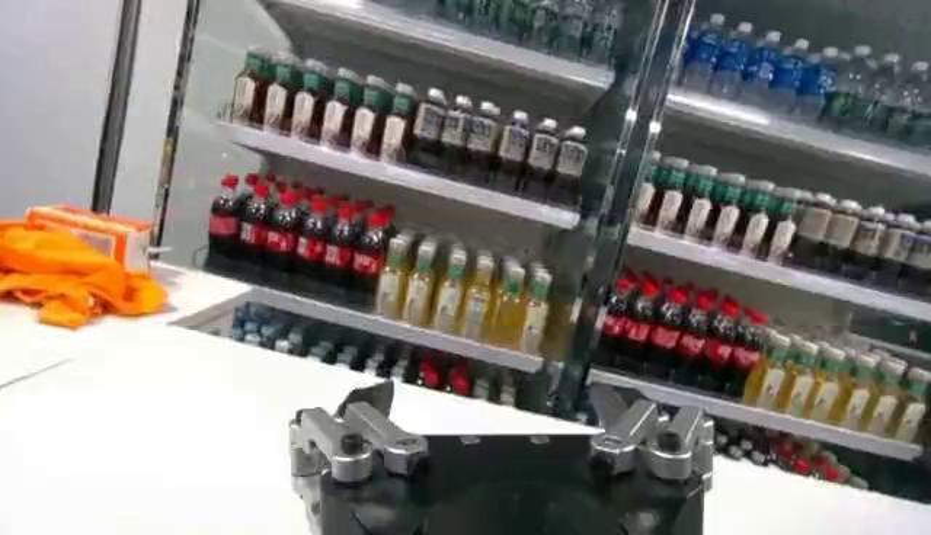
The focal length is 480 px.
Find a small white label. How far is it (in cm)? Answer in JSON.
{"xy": [306, 99], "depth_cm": 113.3}
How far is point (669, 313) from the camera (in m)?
1.20
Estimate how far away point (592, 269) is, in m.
1.06
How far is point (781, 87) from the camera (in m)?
1.20
